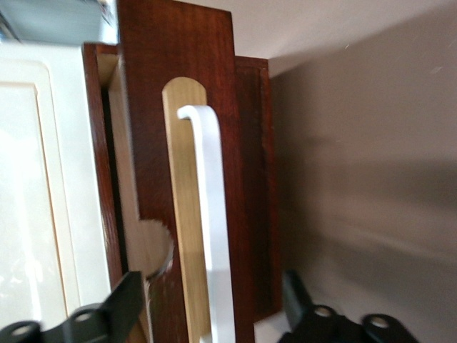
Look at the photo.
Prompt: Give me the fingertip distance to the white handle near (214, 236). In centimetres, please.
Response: About 1.7 cm.

